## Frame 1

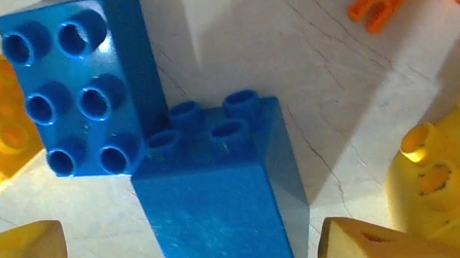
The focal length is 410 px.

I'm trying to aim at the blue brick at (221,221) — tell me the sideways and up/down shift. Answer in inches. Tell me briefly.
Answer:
About 0.3 inches right and 0.3 inches up.
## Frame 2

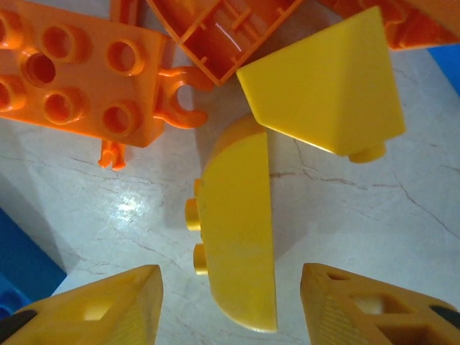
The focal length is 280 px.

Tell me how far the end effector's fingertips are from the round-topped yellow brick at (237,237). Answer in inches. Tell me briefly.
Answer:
Something like 0.9 inches.
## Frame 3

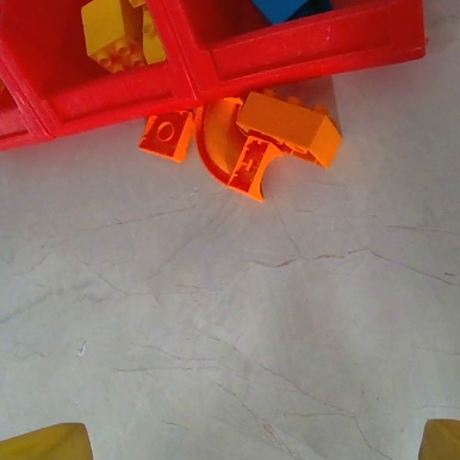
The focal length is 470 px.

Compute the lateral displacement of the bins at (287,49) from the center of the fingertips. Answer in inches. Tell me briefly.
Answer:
About 0.7 inches right.
